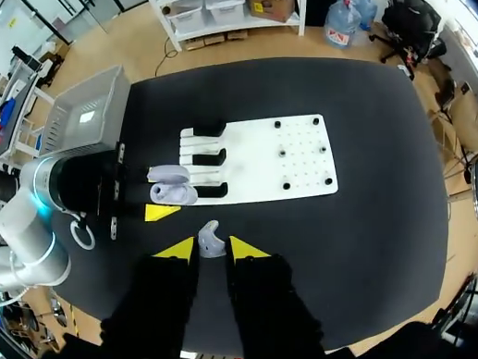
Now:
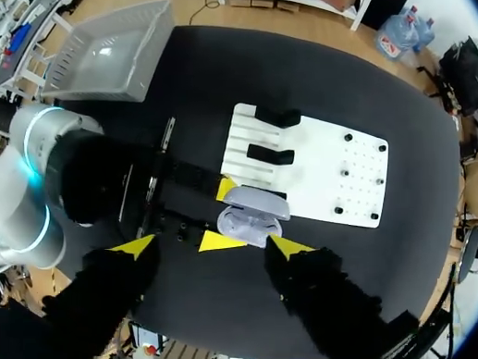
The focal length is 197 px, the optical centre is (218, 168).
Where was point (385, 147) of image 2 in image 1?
[318, 120]
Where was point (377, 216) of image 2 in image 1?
[331, 181]
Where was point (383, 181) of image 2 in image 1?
[326, 149]
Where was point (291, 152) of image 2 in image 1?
[223, 150]
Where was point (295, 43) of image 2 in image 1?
[221, 67]
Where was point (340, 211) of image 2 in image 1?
[288, 186]
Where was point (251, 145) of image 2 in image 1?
[194, 155]
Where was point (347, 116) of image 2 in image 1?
[274, 108]
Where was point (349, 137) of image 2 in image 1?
[278, 124]
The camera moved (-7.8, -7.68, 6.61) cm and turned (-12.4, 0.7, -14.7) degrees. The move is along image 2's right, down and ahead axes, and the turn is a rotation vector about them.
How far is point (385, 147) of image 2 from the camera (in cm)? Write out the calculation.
In image 1: (318, 120)
Lens distortion: too large to triangulate
Depth ≈ 25.1 cm
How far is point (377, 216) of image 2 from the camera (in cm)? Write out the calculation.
In image 1: (331, 181)
Lens distortion: too large to triangulate
Depth ≈ 24.2 cm
